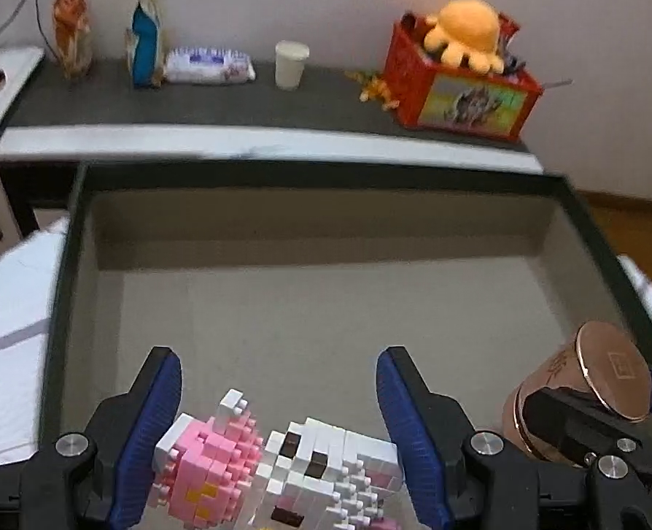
1. What distance is there between the spot at (585, 385) and the spot at (553, 426)? Measure in inches. Leave out the unit.
0.7
2. Tell me the distance from the camera to the spot at (585, 385). Measure in inches. Leave out the unit.
5.3
3. What distance separates the spot at (148, 405) from the spot at (434, 187)? Measure in inches. Leave out the unit.
7.8
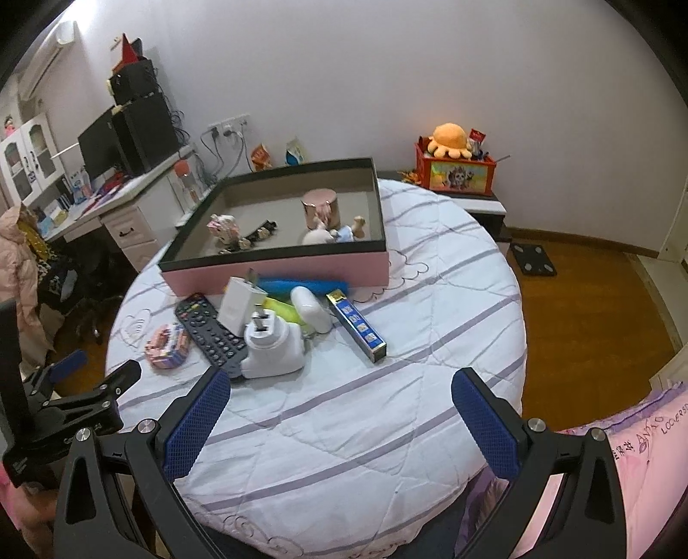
4. What distance is there between the spot at (480, 172) and the spot at (222, 396)? Measure in inches. Leave out the unit.
46.1
5. Tell me the distance from the camera to the spot at (198, 272). Measure in inches. Leave out the unit.
11.2
6. What distance separates the spot at (407, 460) from the spot at (478, 145)? Measure in inches. Leave out the unit.
50.5
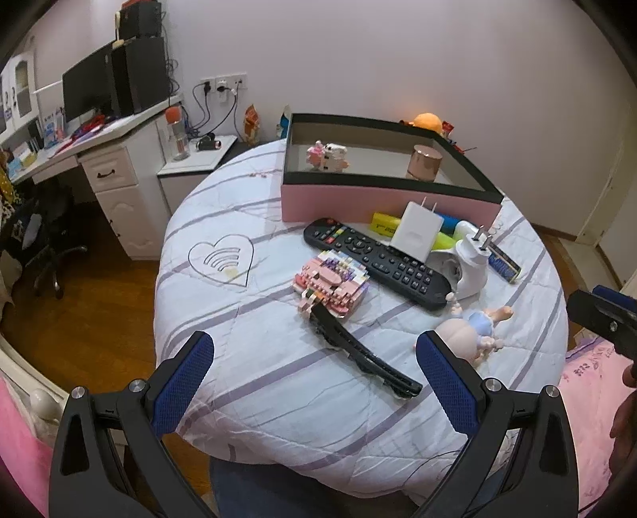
7. What distance is there between the spot at (491, 277) and the spot at (413, 166)? Measure in inches. Leave out the unit.
7.6
8. Tell me the distance from the camera to the spot at (275, 325). Measure in inches. Leave out the unit.
7.1
9. What distance separates the spot at (349, 177) from the spot at (271, 267)? Measure in inches. Leave out the unit.
4.5
